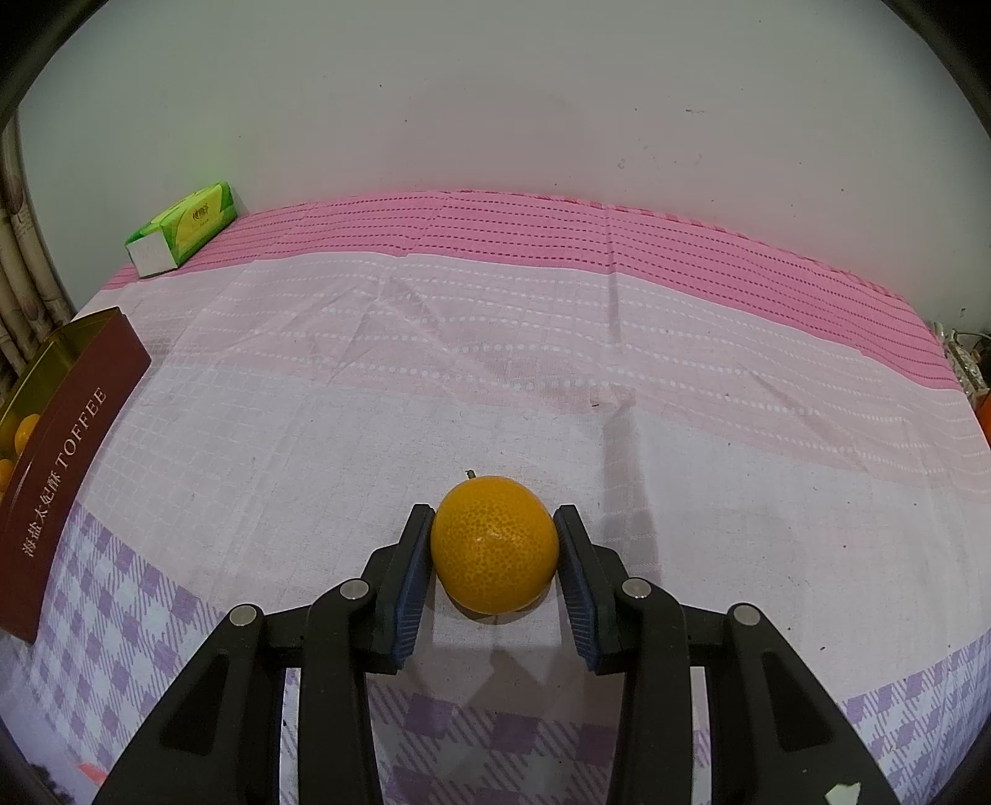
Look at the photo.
the bumpy round orange fruit near [493, 537] grasp width: 3.4 cm
viewer distance to the bumpy round orange fruit near [493, 537]: 9.2 cm
